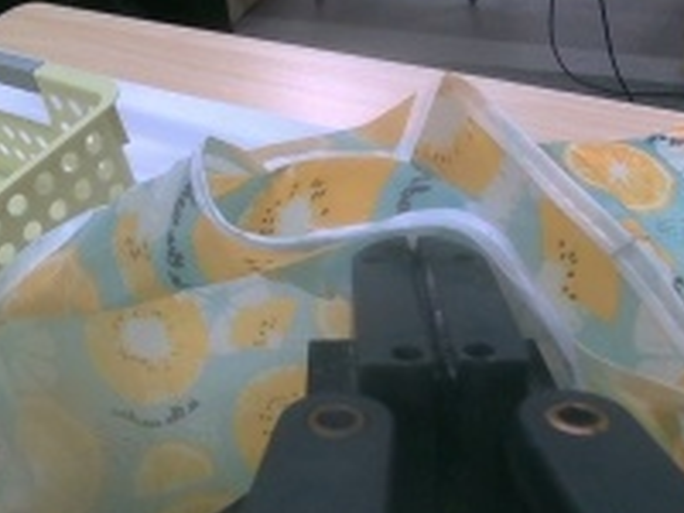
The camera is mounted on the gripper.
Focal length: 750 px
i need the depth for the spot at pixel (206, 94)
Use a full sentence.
The spot at pixel (206, 94) has a depth from the camera of 51.0 centimetres.
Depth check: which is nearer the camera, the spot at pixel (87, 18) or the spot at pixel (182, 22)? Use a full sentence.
Of the spot at pixel (87, 18) and the spot at pixel (182, 22), the camera is closer to the spot at pixel (87, 18).
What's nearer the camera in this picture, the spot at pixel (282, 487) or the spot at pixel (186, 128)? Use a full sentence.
Of the spot at pixel (282, 487) and the spot at pixel (186, 128), the camera is closer to the spot at pixel (282, 487).
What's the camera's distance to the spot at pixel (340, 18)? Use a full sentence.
The z-distance from the camera to the spot at pixel (340, 18) is 189.4 centimetres.
